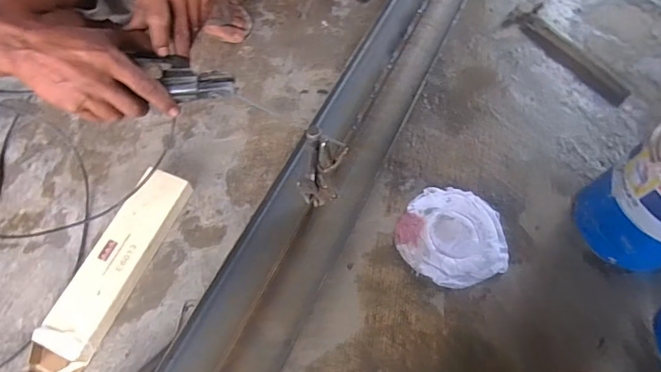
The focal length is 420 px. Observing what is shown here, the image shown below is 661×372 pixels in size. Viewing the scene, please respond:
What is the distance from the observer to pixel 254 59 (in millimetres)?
856

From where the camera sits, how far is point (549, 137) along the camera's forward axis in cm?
78.6

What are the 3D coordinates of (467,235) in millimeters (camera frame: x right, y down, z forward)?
(224, 79, 692)

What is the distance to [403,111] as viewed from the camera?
78.2 cm

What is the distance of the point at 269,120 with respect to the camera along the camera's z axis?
802mm

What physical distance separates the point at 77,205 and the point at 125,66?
16.41 inches

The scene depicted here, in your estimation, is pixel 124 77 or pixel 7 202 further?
pixel 7 202

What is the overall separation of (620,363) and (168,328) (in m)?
0.669

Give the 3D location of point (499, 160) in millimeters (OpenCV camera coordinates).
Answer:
(307, -48, 770)

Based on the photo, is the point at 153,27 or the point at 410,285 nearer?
the point at 153,27

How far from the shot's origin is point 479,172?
76.1 cm

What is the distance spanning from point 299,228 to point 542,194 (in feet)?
1.397

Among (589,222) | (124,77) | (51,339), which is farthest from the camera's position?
(589,222)

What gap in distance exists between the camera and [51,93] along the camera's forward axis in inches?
16.50

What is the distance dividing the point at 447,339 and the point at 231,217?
15.65 inches

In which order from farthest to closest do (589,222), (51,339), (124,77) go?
(589,222) > (51,339) > (124,77)

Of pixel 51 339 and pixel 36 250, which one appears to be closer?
pixel 51 339

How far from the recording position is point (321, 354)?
63.5cm

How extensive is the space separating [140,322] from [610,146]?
0.863m

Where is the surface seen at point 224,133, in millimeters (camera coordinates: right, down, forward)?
(-203, -100, 791)

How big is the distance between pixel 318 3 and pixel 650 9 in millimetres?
714

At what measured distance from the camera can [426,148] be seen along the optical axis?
0.778 meters

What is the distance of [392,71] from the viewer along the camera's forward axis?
2.692ft
